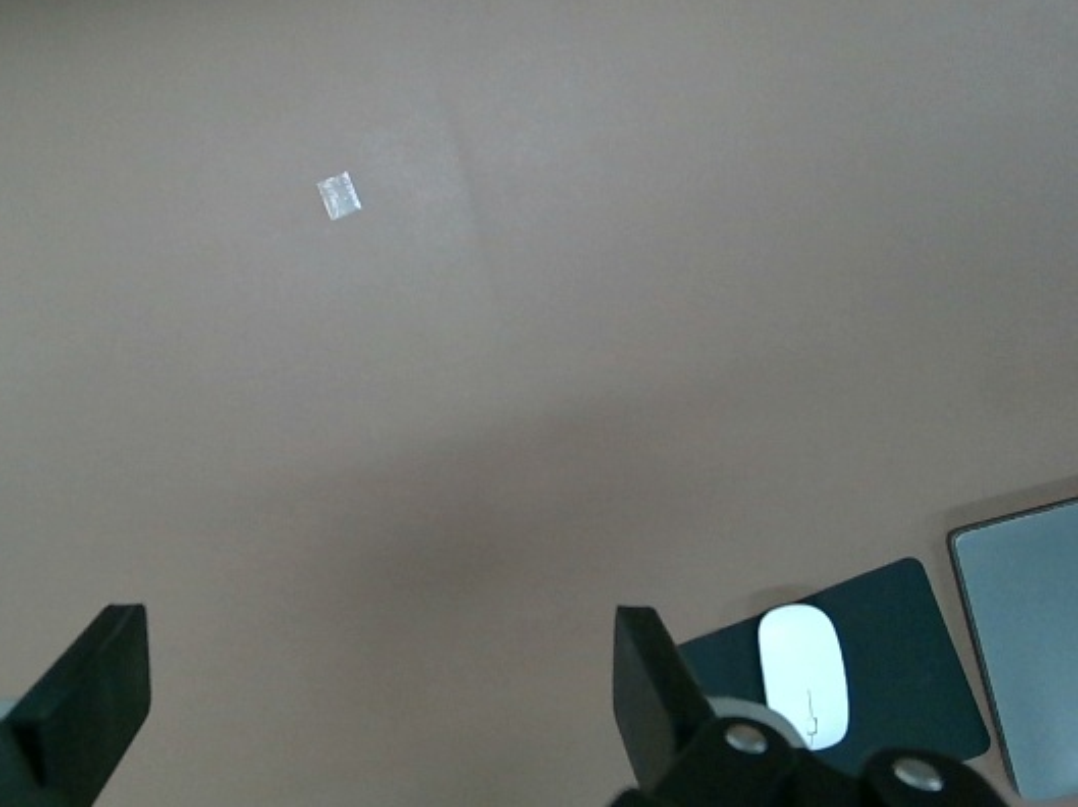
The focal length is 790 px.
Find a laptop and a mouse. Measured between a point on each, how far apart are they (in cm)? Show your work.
Laptop: pixel (1021, 624), depth ≈ 57.8 cm
Mouse: pixel (805, 675), depth ≈ 57.5 cm
Gap in the image plane ≈ 16.5 cm
Depth gap = 57.8 − 57.5 = 0.3 cm
Total distance = √(gap in the image plane² + depth gap²) = √(16.5² + 0.3²) = 16.5 cm
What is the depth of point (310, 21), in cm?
57.4
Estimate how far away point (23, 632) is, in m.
0.609
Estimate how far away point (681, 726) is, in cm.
11.3
